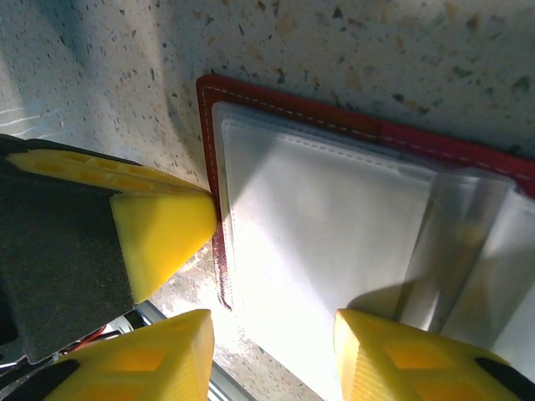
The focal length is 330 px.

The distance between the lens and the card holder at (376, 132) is 7 centimeters.
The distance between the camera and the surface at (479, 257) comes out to 6 centimeters.
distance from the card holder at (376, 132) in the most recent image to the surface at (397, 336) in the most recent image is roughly 4 centimeters
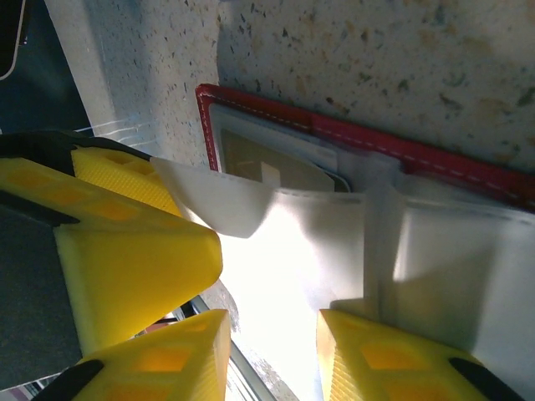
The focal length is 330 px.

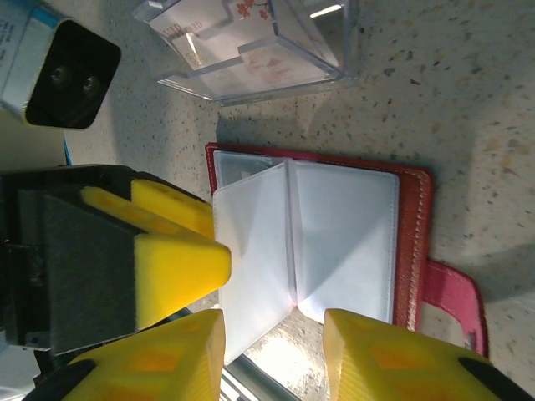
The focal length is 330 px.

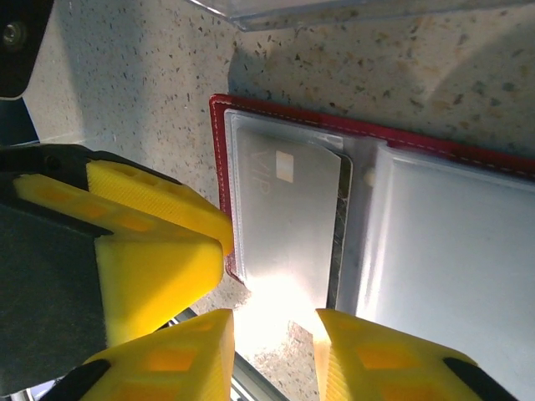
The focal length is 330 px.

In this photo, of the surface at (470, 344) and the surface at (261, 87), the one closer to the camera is the surface at (470, 344).
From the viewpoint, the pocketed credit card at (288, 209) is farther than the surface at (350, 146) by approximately 3 centimeters.
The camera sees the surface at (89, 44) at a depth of 23 centimeters.
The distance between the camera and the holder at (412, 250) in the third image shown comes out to 14 centimeters.
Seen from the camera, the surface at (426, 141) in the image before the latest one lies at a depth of 13 centimeters.
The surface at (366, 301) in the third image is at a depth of 16 centimeters.
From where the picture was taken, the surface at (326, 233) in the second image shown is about 8 centimeters away.
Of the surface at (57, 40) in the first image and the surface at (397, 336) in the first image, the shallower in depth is the surface at (397, 336) in the first image.
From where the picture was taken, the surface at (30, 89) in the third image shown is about 12 centimeters away.
